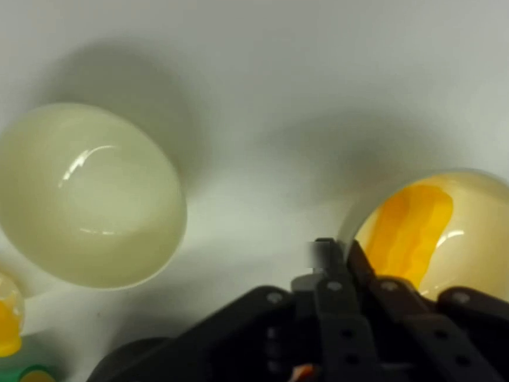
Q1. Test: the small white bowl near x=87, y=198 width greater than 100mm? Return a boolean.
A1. false

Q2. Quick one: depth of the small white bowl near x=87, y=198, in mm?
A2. 215mm

